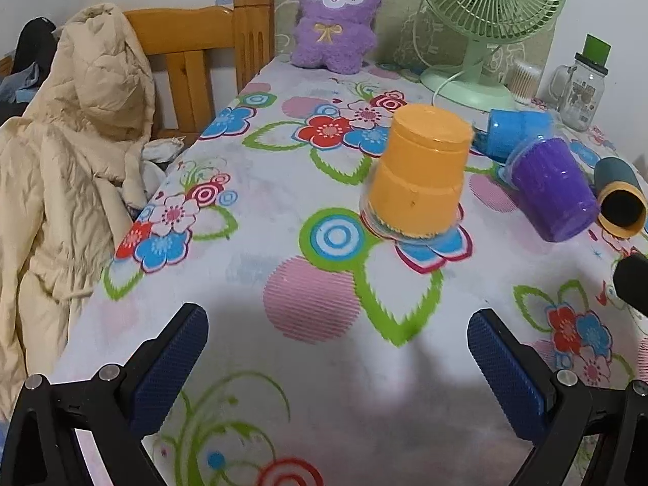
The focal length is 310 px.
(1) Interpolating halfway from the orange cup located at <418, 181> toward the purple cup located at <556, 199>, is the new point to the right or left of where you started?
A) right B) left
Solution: A
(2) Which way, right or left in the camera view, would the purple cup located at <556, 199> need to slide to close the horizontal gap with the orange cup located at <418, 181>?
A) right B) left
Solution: B
